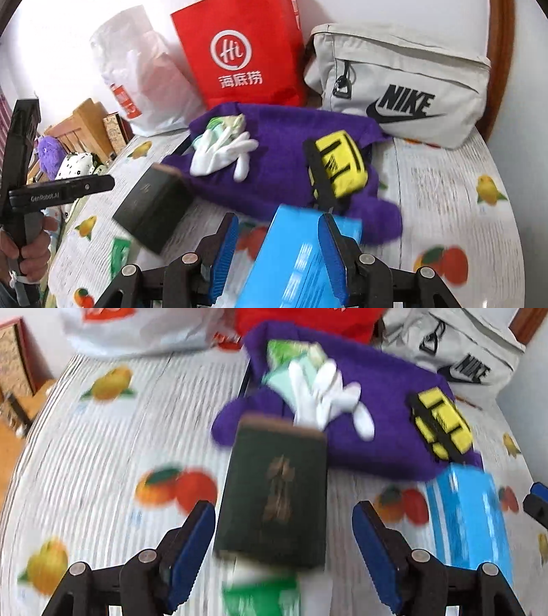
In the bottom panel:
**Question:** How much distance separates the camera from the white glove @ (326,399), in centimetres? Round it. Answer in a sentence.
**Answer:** Relative to the camera, the white glove @ (326,399) sits at a depth of 29 centimetres.

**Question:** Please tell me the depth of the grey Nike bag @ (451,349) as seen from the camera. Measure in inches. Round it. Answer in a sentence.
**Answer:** From where the picture was taken, the grey Nike bag @ (451,349) is about 14 inches away.

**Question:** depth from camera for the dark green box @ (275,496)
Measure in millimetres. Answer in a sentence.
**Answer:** The estimated depth of the dark green box @ (275,496) from the camera is 183 millimetres.

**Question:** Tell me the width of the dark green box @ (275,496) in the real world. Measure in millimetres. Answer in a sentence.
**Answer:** The real width of the dark green box @ (275,496) is roughly 77 millimetres.

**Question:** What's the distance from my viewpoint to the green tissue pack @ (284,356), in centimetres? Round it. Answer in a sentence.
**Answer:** Looking through the camera, the green tissue pack @ (284,356) is about 32 centimetres away.

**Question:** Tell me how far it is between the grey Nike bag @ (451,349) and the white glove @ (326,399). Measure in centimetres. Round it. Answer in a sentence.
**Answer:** A straight line from the grey Nike bag @ (451,349) to the white glove @ (326,399) would be 27 centimetres long.

